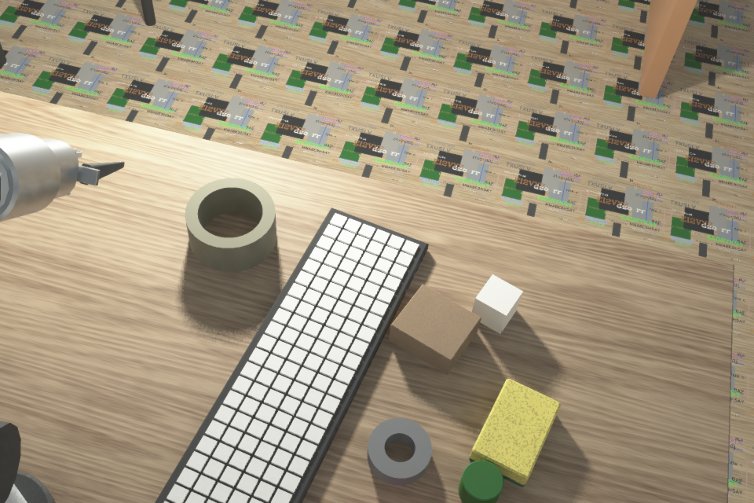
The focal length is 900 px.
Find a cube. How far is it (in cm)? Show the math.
Position in the image: (496, 303)
Endpoints: (484, 324), (508, 283)
Span in the image = √((508 - 484)² + (324 - 283)²) = 48 px
Actual span ≈ 5.4 cm
Depth = focal length · actual span / span in the image = 900 · 5.4 / 48 = 101.2 cm
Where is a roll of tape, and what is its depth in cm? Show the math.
Position in the image: (391, 467)
Endpoints: (391, 483), (407, 419)
Span in the image = √((407 - 391)² + (483 - 419)²) = 66 px
Actual span ≈ 6.9 cm
Depth = focal length · actual span / span in the image = 900 · 6.9 / 66 = 94.1 cm
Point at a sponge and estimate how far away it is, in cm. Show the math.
Position in the image: (515, 431)
Endpoints: (487, 418), (542, 445)
Span in the image = √((542 - 487)² + (445 - 418)²) = 61 px
Actual span ≈ 6.2 cm
Depth = focal length · actual span / span in the image = 900 · 6.2 / 61 = 91.5 cm
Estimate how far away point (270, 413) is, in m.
0.945
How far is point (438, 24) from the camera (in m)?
2.393
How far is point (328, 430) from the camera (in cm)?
94.0
